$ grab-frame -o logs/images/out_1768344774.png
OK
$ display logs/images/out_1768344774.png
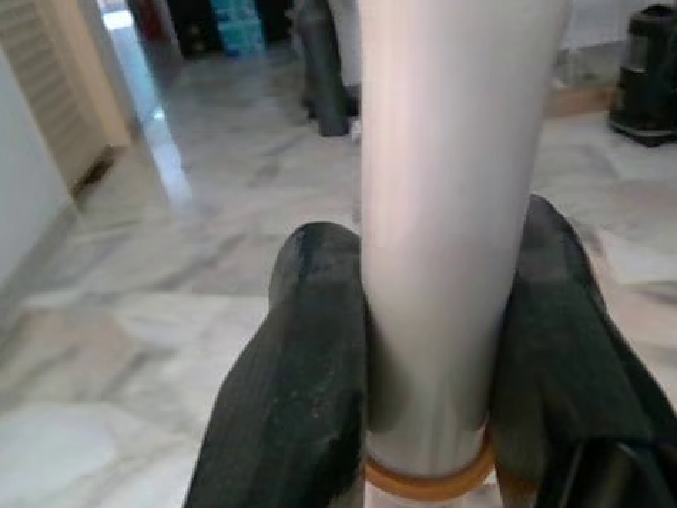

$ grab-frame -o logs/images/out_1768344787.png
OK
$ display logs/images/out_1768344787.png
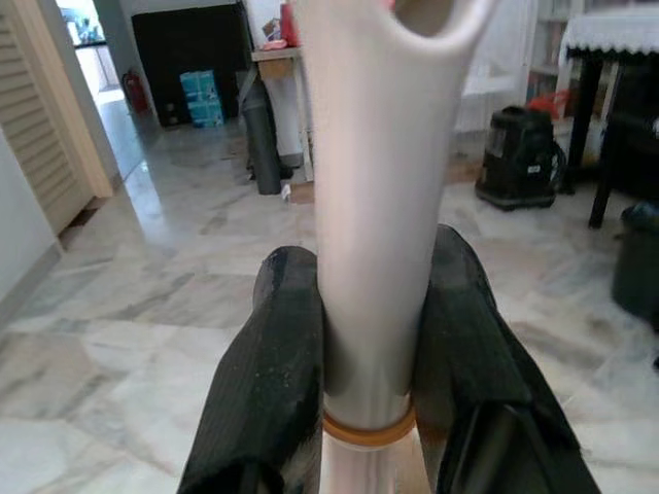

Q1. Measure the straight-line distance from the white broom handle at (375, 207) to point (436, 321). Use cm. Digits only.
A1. 2.5

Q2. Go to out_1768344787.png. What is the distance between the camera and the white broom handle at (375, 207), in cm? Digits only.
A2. 6.2

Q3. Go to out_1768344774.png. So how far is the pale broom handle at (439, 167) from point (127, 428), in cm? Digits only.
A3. 117.1

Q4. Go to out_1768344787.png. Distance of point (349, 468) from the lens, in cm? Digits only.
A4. 10.3

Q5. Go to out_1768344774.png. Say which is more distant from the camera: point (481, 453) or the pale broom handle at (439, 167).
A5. point (481, 453)

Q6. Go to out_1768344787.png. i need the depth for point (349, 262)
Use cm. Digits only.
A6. 6.7

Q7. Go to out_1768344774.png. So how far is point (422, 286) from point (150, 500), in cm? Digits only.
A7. 103.5

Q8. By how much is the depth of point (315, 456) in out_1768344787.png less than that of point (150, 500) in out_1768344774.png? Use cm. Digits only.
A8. 91.3

